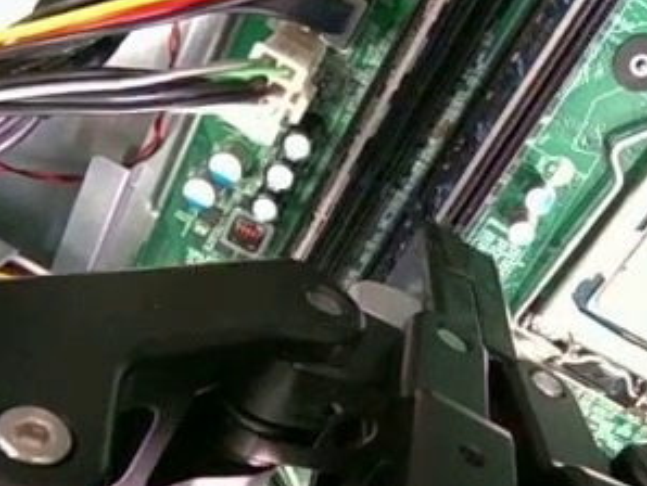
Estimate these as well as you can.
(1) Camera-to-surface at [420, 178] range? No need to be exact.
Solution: 202 millimetres
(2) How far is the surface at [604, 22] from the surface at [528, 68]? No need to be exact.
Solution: 18 millimetres
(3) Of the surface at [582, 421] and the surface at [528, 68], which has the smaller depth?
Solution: the surface at [582, 421]
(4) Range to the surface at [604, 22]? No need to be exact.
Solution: 181 millimetres
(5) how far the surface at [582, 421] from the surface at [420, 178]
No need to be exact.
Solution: 90 millimetres
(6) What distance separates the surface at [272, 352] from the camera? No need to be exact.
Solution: 108 millimetres
